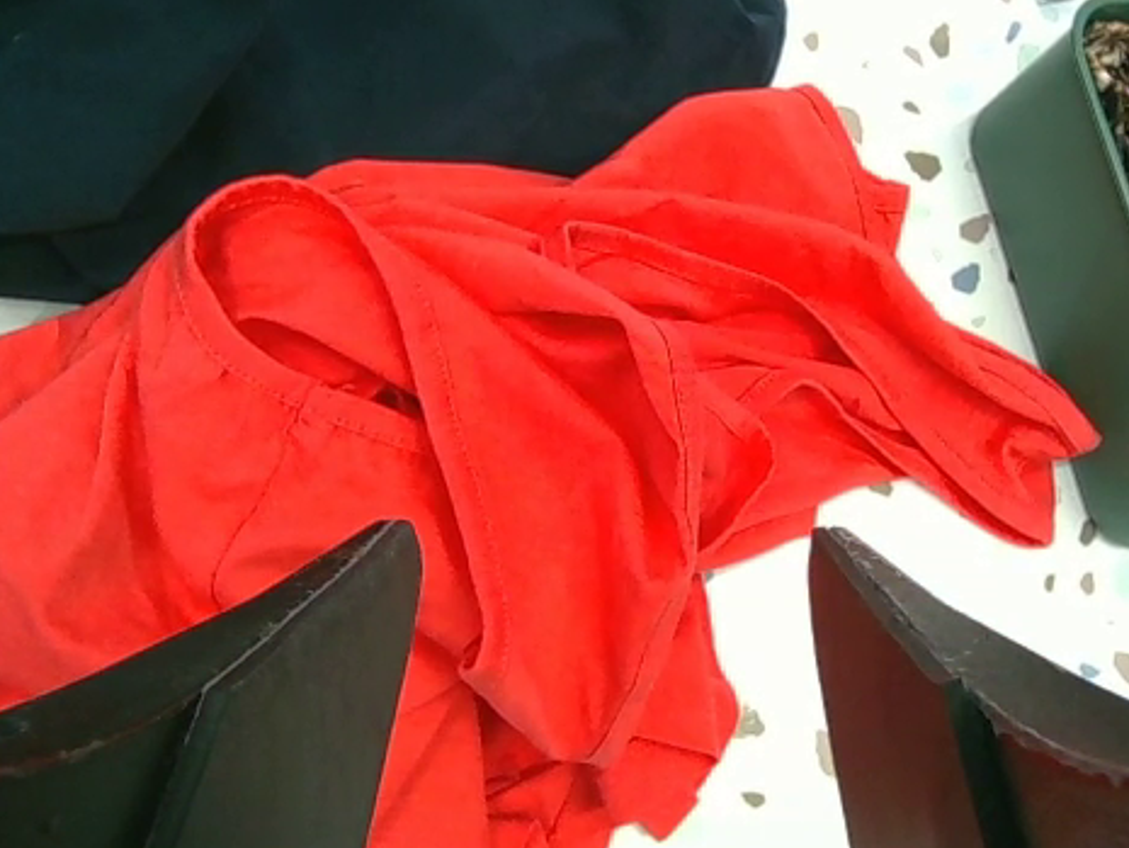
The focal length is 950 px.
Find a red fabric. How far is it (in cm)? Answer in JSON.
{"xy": [613, 380], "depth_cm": 27.4}
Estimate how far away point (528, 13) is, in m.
0.353
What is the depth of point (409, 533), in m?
0.140
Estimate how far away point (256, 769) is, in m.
0.087
